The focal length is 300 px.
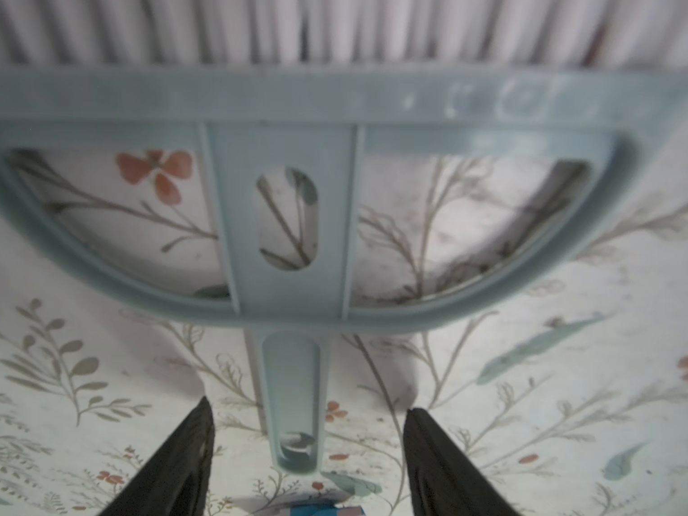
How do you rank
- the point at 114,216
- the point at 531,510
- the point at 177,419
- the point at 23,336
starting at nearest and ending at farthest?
the point at 114,216, the point at 23,336, the point at 177,419, the point at 531,510

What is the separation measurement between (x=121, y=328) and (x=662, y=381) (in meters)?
0.150

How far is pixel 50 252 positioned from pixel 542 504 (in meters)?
0.207

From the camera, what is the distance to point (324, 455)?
122 mm

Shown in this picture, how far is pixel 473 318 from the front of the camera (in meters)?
0.078

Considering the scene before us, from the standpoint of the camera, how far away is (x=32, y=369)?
0.088 meters

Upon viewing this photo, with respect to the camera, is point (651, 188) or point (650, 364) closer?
point (651, 188)

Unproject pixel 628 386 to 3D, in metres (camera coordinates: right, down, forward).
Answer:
(0.080, 0.034, 0.096)

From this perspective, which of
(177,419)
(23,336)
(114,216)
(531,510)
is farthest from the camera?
(531,510)

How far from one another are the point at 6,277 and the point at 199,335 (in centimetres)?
4.9

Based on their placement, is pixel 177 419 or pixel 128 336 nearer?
pixel 128 336

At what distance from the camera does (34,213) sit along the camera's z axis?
54 mm

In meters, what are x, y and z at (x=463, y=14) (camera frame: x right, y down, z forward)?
(0.016, -0.031, 0.043)

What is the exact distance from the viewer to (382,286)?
72mm

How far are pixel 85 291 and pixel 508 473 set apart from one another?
16.1cm

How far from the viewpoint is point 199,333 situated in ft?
0.261

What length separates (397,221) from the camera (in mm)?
62

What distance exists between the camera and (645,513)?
0.155m

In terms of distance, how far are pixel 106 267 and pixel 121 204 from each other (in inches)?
0.66

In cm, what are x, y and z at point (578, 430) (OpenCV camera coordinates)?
(7.7, 5.4, 11.1)

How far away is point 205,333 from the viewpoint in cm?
8.0
